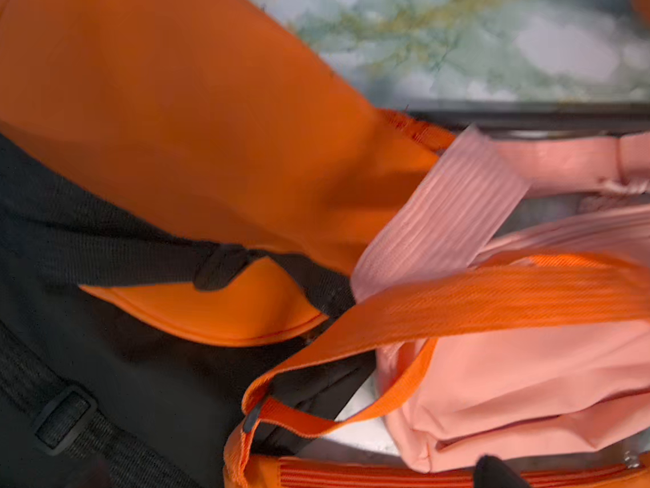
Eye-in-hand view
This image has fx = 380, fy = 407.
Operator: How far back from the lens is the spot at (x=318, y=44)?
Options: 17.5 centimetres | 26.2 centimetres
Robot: 26.2 centimetres
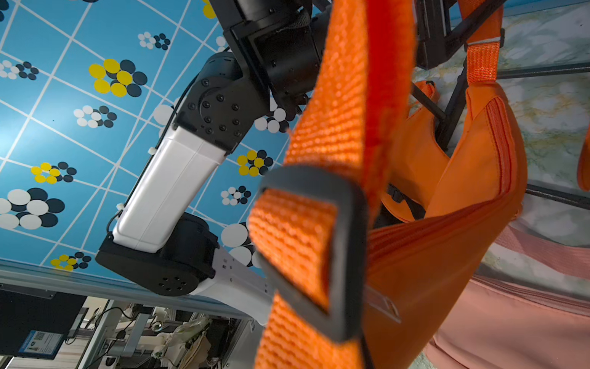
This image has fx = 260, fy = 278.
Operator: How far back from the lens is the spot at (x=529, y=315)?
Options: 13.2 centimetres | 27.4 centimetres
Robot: 27.4 centimetres
